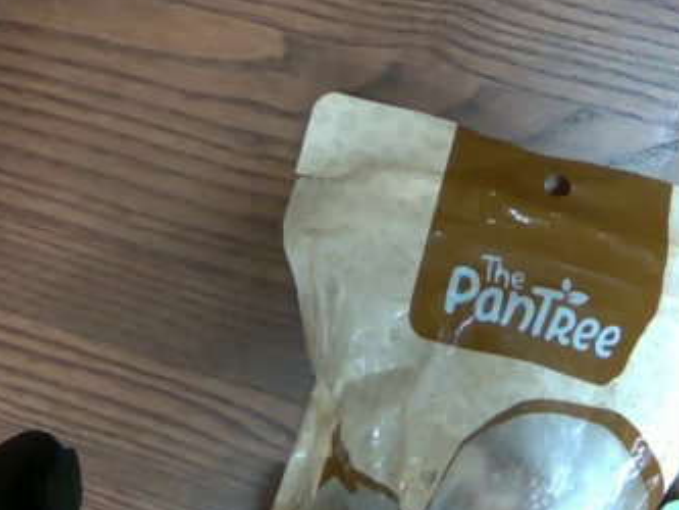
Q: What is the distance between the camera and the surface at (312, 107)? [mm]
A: 220
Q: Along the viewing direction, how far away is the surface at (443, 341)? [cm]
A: 18.2
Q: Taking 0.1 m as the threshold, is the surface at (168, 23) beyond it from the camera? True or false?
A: true
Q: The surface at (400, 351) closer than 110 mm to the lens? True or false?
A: false
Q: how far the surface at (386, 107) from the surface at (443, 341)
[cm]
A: 7.4
